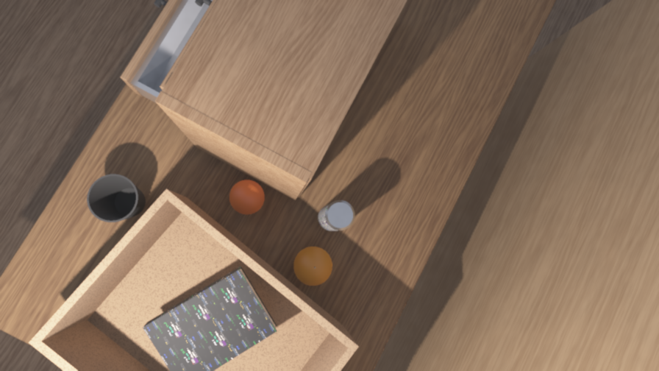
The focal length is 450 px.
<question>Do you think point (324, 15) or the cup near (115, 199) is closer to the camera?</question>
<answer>Point (324, 15).</answer>
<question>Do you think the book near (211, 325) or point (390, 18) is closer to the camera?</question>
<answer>Point (390, 18).</answer>
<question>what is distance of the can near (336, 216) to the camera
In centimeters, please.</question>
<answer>78.0 cm.</answer>
